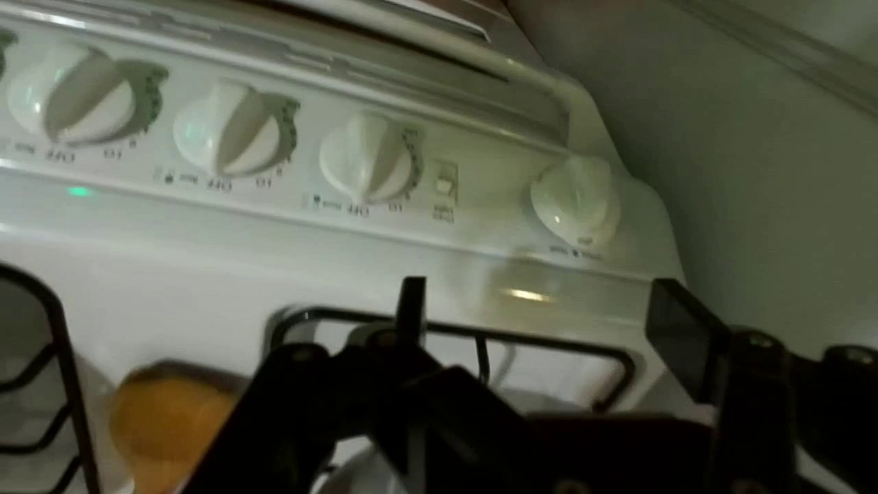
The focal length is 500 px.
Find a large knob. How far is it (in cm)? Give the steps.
Pixel: (71, 95)
Opposite edges: (32, 132), (116, 64)
Size in pixels = √((116 − 32)² + (132 − 64)²) = 108 px
Real size ≈ 5.0 cm
Distance from the camera = focal length × real size / size in pixels = 500 × 5.0 / 108 = 23.1 cm
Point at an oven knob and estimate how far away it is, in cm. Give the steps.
Pixel: (227, 129)
Opposite edges: (193, 163), (265, 104)
Size in pixels = √((265 − 193)² + (163 − 104)²) = 93 px
Real size ≈ 4.8 cm
Distance from the camera = focal length × real size / size in pixels = 500 × 4.8 / 93 = 25.8 cm
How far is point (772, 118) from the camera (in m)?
0.360
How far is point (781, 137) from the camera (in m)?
0.353
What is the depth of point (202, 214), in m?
0.245
